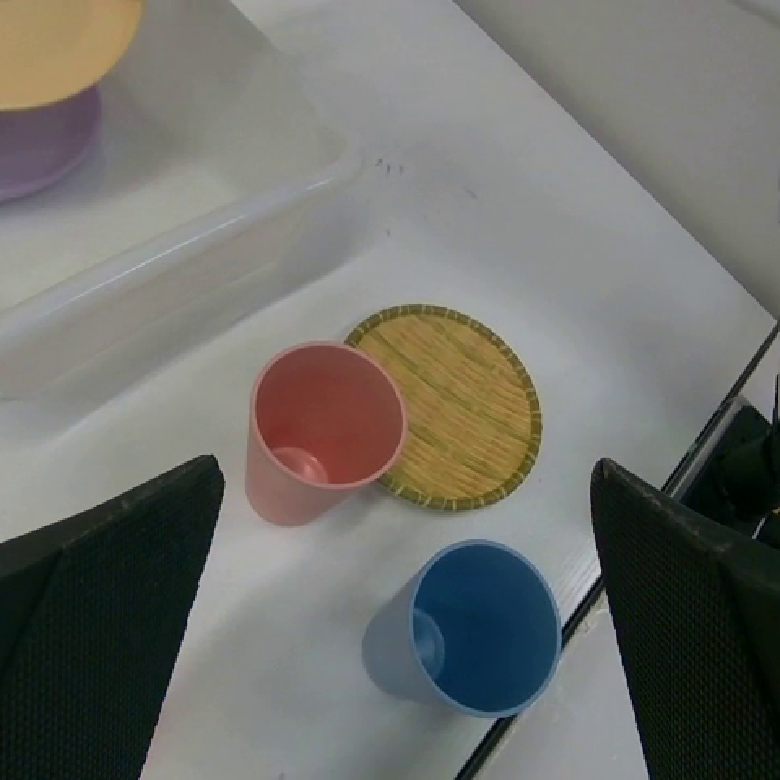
**A lid slides in horizontally and hides the blue cup at (465, 641) only after hiding the pink cup at (327, 410). From which side of the image does it enter: right or left?**
left

**Suppose the picture is mirrored top-to-bottom. Is the pink cup at (327, 410) then to the right or left of the blue cup at (465, 641)?**
left

